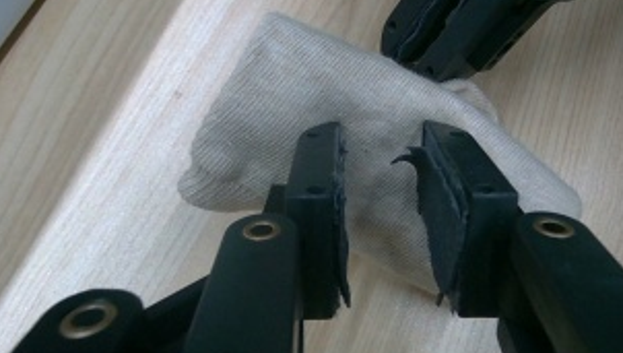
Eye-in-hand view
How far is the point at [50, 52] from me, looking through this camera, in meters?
0.161
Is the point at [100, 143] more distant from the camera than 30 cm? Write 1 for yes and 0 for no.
0
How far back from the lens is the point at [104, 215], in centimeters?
14.4
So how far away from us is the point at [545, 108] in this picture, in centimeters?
14.5
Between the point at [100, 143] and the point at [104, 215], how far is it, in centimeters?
2.4
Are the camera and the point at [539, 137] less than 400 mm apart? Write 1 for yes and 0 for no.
1
